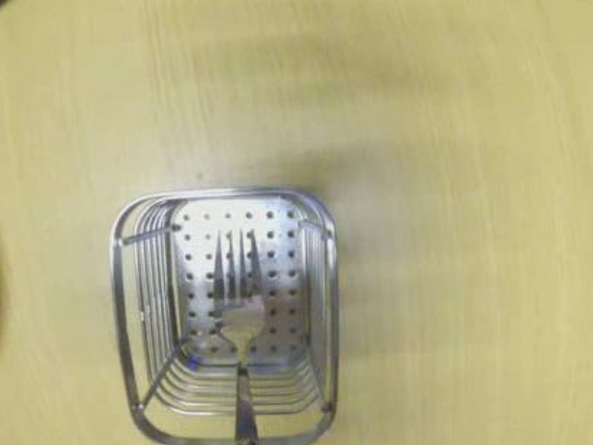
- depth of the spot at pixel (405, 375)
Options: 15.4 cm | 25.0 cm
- 25.0 cm
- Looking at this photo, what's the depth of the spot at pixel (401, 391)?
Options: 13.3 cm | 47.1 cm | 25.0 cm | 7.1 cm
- 25.0 cm
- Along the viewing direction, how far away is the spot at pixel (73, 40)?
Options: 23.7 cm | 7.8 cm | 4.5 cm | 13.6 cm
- 23.7 cm
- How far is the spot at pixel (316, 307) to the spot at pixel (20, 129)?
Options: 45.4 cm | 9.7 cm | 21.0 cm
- 21.0 cm
